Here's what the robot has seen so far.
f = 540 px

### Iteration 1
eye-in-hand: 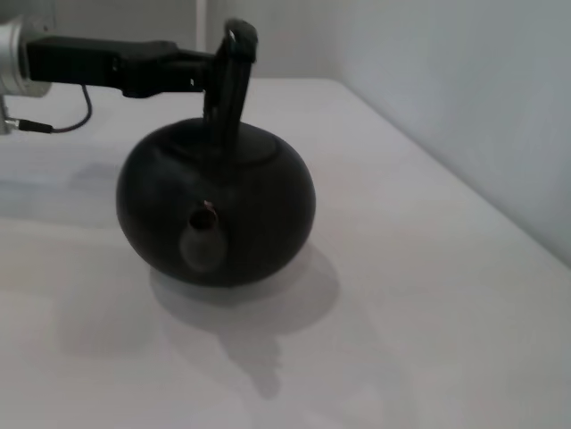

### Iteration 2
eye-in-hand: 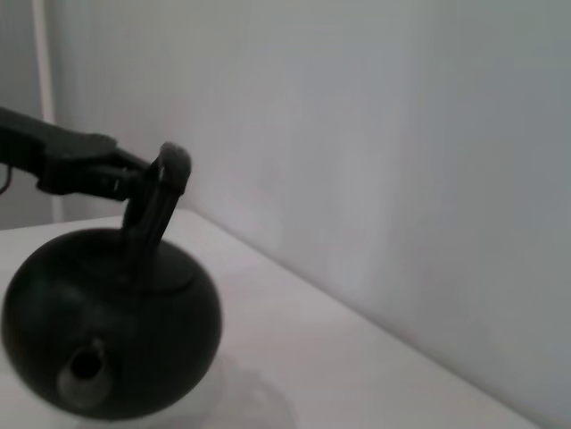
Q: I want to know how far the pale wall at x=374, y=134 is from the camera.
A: about 52.2 cm
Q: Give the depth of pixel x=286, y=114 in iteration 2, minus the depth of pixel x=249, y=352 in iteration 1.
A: 29.2 cm
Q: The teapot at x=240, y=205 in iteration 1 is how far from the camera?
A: about 32.1 cm
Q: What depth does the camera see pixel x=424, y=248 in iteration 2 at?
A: about 49.0 cm
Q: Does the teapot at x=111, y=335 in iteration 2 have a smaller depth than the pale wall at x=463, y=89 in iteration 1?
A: yep
